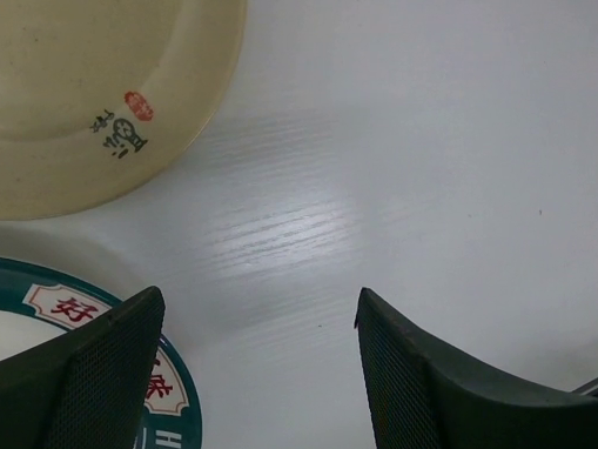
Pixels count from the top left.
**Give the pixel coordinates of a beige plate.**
54,75

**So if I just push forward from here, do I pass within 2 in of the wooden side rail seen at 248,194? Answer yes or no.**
not in frame

